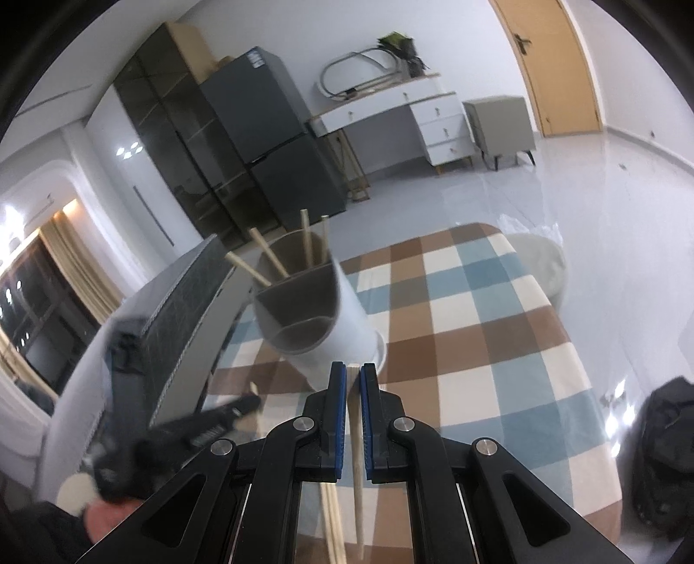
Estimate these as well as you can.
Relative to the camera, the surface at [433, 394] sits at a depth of 277 millimeters.
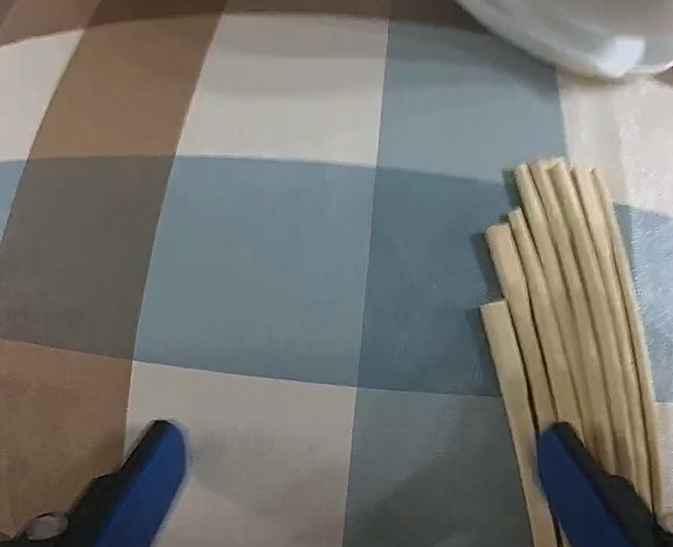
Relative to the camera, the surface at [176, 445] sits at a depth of 107 millimeters.
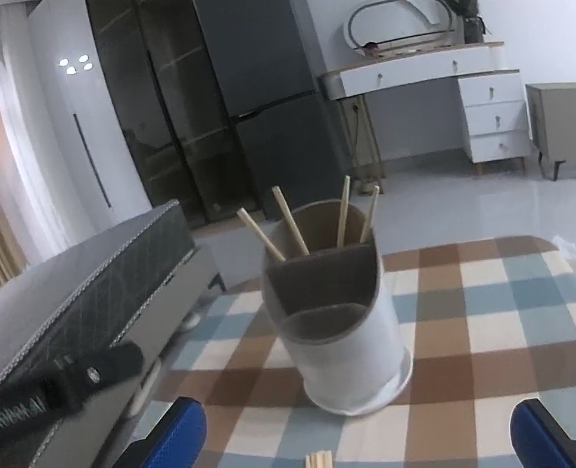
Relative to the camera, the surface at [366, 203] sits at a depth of 1935 millimeters.
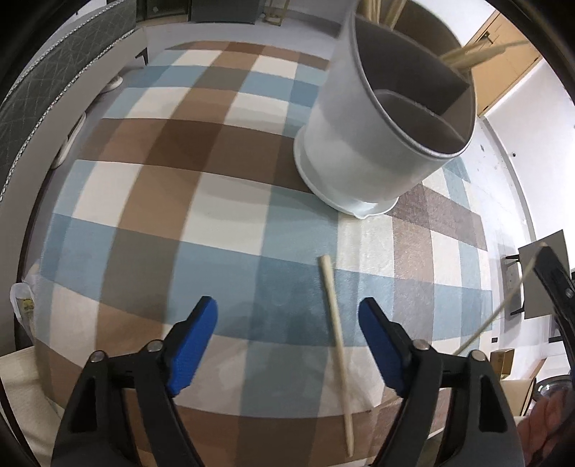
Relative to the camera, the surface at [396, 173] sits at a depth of 126 millimeters.
